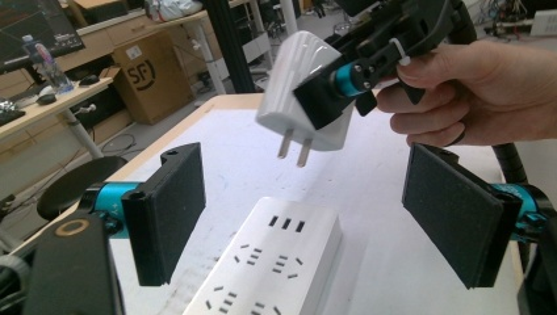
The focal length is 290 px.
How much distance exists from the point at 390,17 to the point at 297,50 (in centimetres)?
6.9

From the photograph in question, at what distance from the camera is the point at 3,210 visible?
67.69 inches

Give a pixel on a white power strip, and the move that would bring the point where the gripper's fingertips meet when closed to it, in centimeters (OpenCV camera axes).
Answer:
(276,269), offset (-1.1, 8.2, 11.4)

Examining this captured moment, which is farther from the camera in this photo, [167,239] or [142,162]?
[142,162]

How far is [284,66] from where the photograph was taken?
0.468ft

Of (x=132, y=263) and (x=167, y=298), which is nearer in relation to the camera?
(x=167, y=298)

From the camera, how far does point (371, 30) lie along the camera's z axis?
0.183 m

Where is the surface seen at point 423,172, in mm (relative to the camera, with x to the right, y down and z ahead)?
(49, 5, 96)

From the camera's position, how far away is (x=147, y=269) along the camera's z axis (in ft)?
0.243

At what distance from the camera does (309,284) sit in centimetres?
21.1

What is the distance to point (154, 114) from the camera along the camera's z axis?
235.3 centimetres

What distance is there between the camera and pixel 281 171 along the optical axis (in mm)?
380

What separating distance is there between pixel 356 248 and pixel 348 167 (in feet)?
0.393

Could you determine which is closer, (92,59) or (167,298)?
(167,298)

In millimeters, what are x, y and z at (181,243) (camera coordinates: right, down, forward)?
(-29, 26, 86)

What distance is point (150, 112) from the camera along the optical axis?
2321 millimetres

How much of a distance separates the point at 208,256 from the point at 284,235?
0.093 m

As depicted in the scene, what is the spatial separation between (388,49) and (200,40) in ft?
6.841
